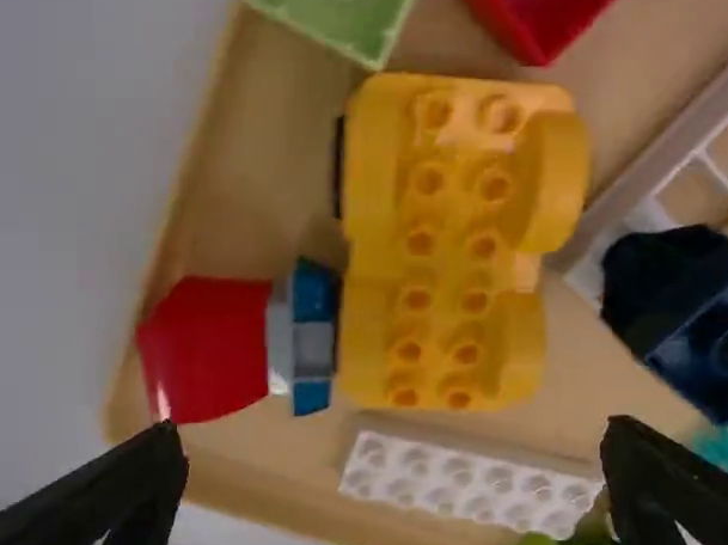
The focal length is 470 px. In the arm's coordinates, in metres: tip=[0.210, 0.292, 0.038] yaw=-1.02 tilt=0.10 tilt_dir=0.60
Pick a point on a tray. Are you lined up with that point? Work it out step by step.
Tray: pixel (276, 139)
Going straight down, the gripper lands at: (395, 359)
Gap right in the image ≈ -0.033 m
Gap up in the image ≈ 0.055 m
Image right, in the arm's axes = (cos(yaw), sin(yaw)) = (cos(-1.02), sin(-1.02)) = (0.523, -0.852)
Image up, in the arm's axes = (-sin(yaw), cos(yaw)) = (0.852, 0.523)
Move = gap right × image right + gap up × image up = -0.033 × (0.523, -0.852) + 0.055 × (0.852, 0.523) = (0.030, 0.057) m
Target = tip + move = (0.210, 0.292) + (0.030, 0.057) = (0.240, 0.349) m
Length of the move = √(0.030² + 0.057²) = 0.064 m
Lined up (within 0.02 m)? 0.064 ≥ 0.02, so no
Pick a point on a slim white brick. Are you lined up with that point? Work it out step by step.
Slim white brick: pixel (466, 479)
Going straight down, the gripper lands at: (395, 359)
Gap right in the image ≈ 0.027 m
Gap up in the image ≈ -0.069 m
Image right, in the arm's axes = (cos(yaw), sin(yaw)) = (cos(-1.02), sin(-1.02)) = (0.523, -0.852)
Image up, in the arm's axes = (-sin(yaw), cos(yaw)) = (0.852, 0.523)
Move = gap right × image right + gap up × image up = 0.027 × (0.523, -0.852) + (-0.069) × (0.852, 0.523) = (-0.045, -0.059) m
Target = tip + move = (0.210, 0.292) + (-0.045, -0.059) = (0.165, 0.233) m
Length of the move = √((-0.045)² + (-0.059)²) = 0.074 m
Lined up (within 0.02 m)? 0.074 ≥ 0.02, so no
